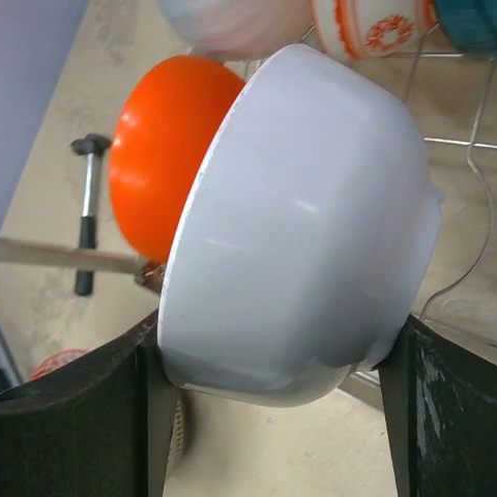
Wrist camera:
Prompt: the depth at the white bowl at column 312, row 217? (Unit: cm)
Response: I'd say 9.1cm.

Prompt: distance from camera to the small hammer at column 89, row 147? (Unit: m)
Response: That's 0.455m.

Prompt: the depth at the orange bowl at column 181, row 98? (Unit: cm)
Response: 19.7cm or so.

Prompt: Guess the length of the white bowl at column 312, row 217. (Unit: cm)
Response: Estimated 8.4cm.

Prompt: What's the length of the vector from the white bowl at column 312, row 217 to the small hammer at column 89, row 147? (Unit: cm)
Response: Straight line: 43.0cm.

